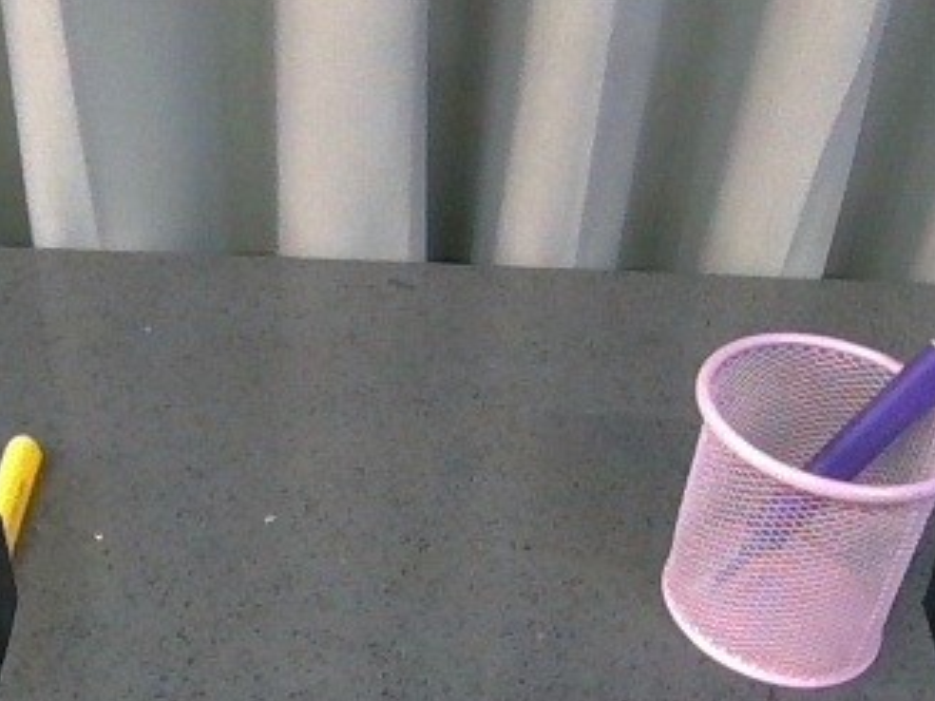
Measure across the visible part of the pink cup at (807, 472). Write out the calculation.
Actual size ≈ 12.5 cm
Opposite edges: (715, 657), (868, 351)
Apparent size = √((868 - 715)² + (657 - 351)²) = 342 px
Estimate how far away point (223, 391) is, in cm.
55.5
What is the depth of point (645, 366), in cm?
58.8
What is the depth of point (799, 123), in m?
0.613
